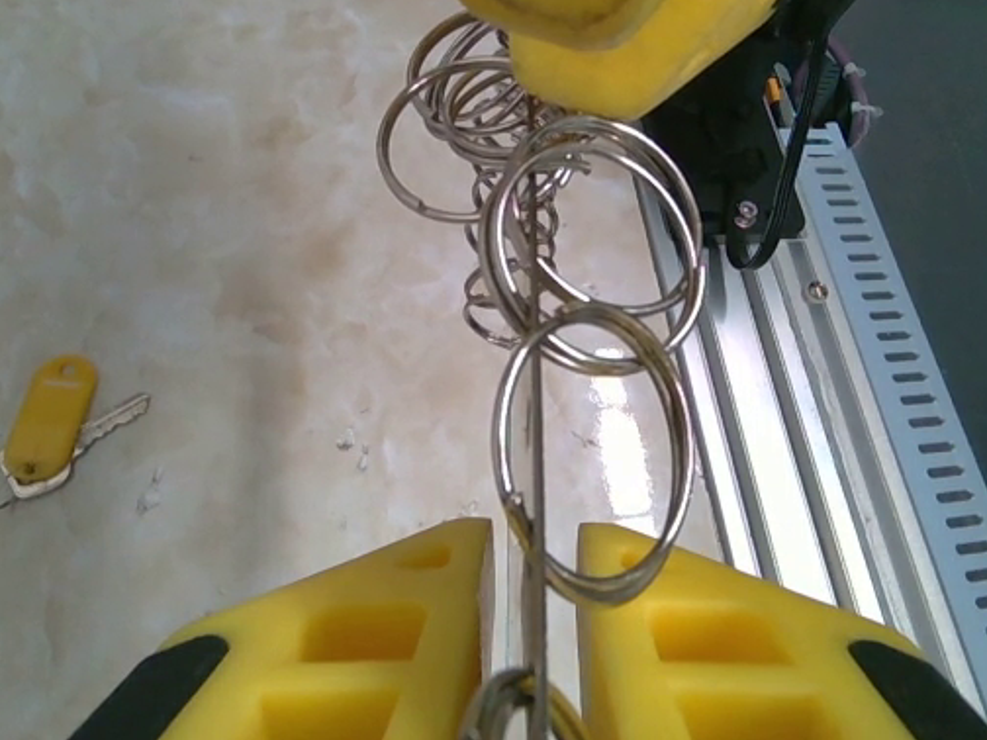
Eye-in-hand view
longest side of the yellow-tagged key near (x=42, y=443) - 49 millimeters
